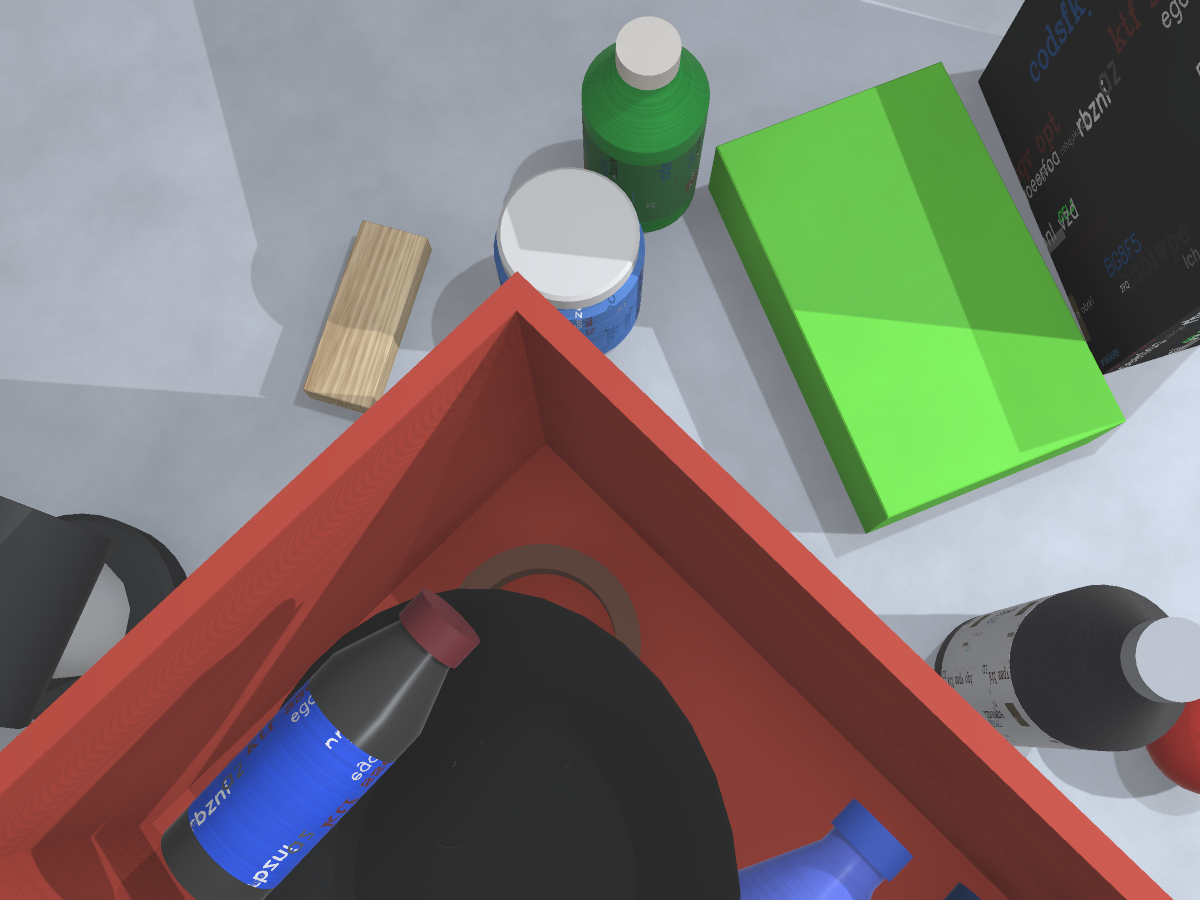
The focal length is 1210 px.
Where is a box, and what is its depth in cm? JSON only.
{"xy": [908, 297], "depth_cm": 61.9}
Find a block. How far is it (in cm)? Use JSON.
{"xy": [368, 317], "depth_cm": 65.4}
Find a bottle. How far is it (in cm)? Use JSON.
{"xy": [316, 756], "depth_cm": 44.0}
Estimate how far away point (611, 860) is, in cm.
44.9
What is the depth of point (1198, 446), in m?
0.655
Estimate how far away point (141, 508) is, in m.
0.651
